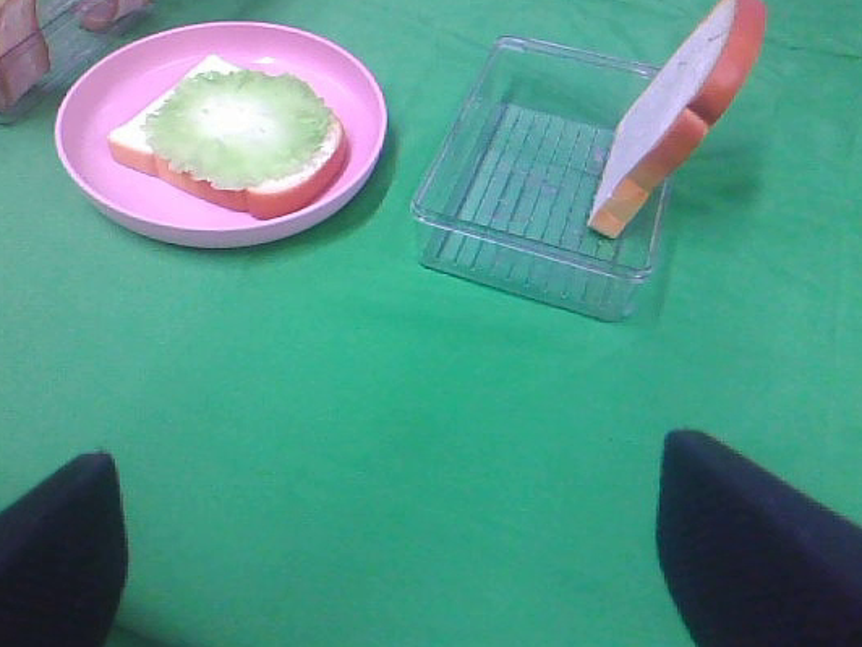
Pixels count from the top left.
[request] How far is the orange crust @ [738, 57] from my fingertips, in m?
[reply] 0.37
